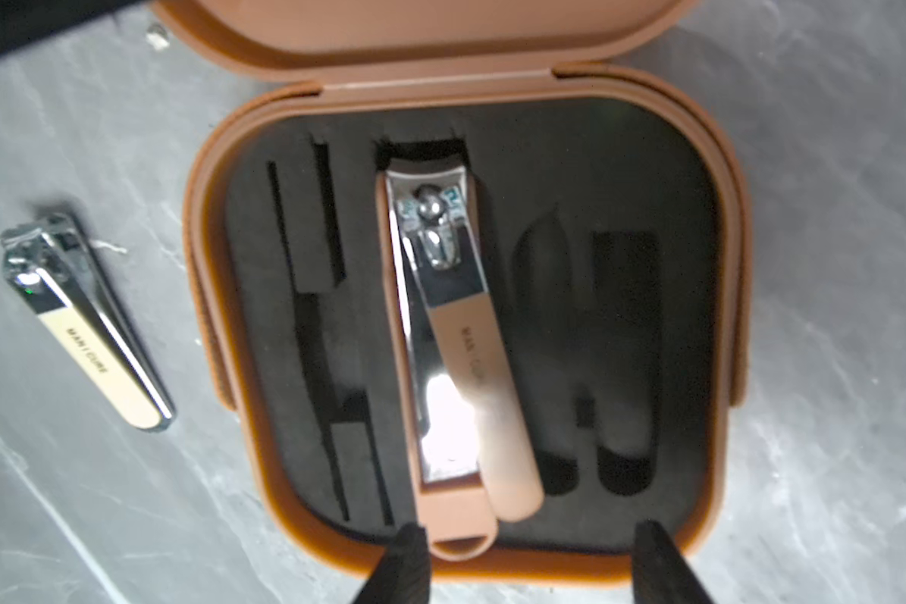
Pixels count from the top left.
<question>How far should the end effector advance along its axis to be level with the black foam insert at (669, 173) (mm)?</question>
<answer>Still 35 mm.</answer>
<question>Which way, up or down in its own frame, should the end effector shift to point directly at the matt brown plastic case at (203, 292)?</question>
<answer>Move up.</answer>
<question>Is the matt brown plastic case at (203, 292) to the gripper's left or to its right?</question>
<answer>Pretty sure it's left.</answer>
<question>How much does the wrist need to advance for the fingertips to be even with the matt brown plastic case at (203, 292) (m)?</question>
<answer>Around 0.038 m to go.</answer>
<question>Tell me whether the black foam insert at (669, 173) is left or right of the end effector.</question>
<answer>Right, I think.</answer>
